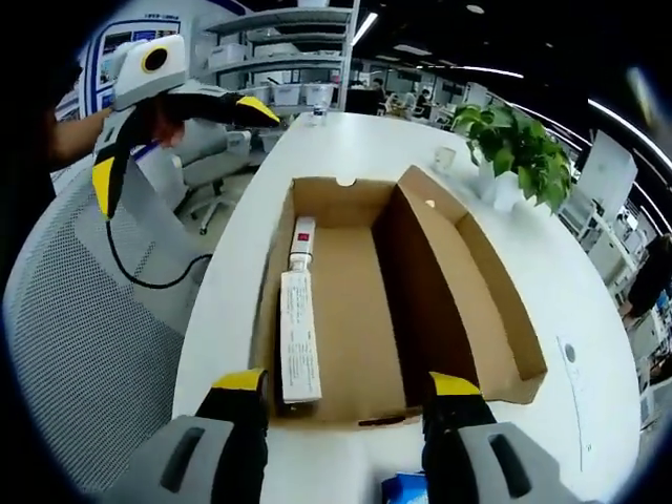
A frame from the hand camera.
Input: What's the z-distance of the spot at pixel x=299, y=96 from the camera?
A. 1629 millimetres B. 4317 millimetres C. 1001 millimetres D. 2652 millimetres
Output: A. 1629 millimetres
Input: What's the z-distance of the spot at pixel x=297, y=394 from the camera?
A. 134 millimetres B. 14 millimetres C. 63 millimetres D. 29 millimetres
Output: A. 134 millimetres
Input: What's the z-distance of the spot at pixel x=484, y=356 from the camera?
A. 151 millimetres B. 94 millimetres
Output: A. 151 millimetres
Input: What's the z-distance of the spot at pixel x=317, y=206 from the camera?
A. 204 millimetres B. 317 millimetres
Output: B. 317 millimetres
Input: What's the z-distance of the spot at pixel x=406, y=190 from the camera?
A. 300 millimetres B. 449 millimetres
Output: A. 300 millimetres
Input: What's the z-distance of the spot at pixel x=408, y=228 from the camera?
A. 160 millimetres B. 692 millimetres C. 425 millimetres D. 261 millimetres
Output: D. 261 millimetres
